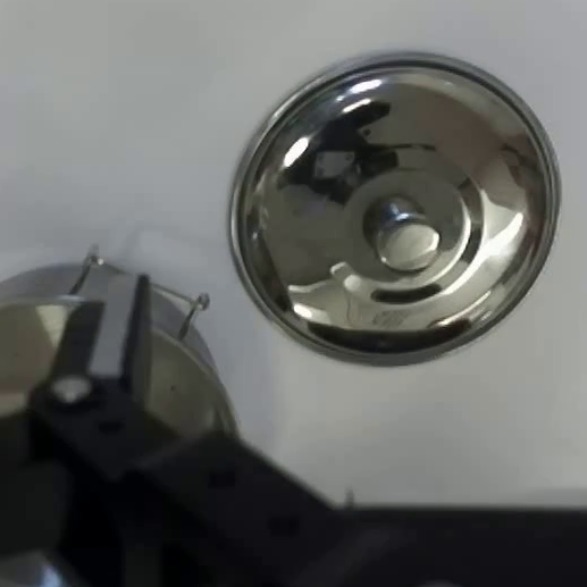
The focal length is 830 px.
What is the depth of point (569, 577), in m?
0.09
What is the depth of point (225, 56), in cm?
23.5
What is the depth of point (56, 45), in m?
0.23
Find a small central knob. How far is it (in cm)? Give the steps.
Location: (401, 232)
Opposite edges: (378, 255), (424, 216)
Size in pixels = √((424 - 378)² + (255 - 216)²) = 60 px
Actual size ≈ 1.8 cm
Distance from the camera = focal length × actual size / size in pixels = 830 × 1.8 / 60 = 24.9 cm
